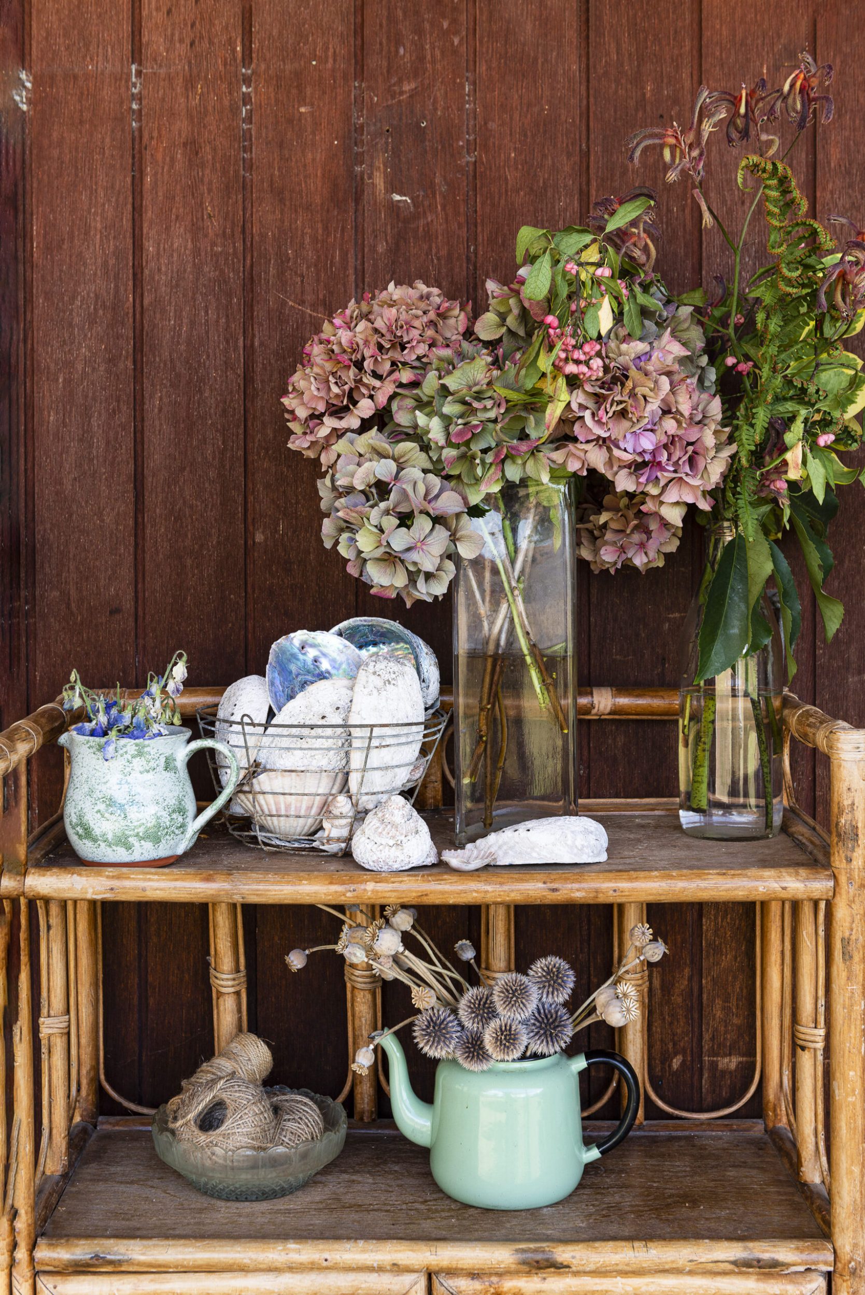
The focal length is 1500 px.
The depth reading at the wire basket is 1.30 m.
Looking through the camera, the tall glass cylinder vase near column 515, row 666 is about 1.35 m away.
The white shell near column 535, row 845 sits 1.27 m from the camera.
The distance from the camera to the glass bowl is 1.33 m.
